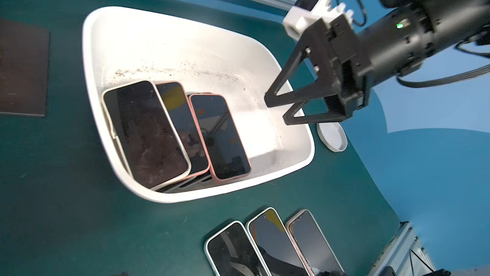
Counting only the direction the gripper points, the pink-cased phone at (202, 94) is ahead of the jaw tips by 11.9 in.
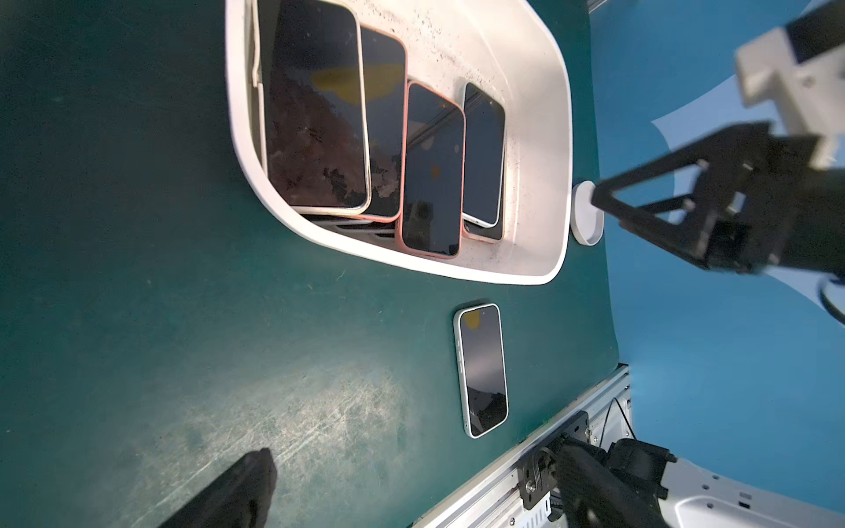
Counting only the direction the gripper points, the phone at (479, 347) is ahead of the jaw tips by 9.1 in.
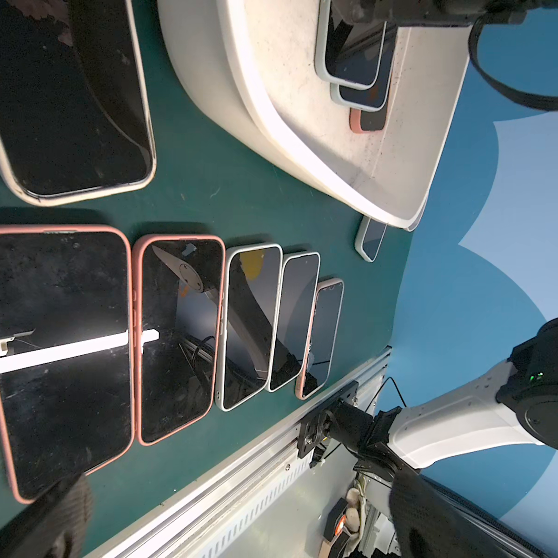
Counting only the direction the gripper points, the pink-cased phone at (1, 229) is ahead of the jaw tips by 3.0 in.
